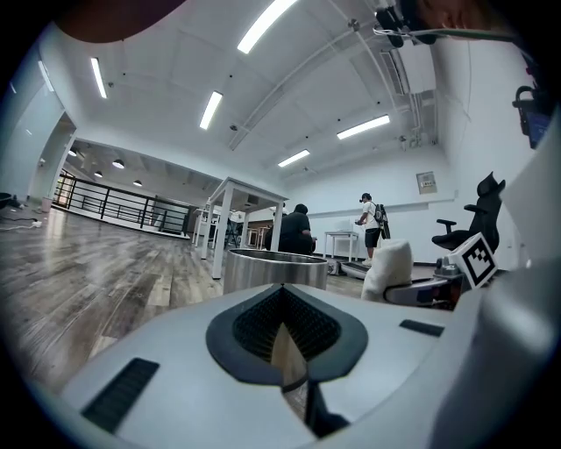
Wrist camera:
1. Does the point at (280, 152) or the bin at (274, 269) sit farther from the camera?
point at (280, 152)
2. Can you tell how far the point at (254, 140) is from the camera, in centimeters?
389.4
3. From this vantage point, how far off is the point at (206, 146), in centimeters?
373.8
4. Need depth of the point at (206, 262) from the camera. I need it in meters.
1.296
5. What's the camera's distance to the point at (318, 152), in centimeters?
397.1
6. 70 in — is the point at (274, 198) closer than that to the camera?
yes
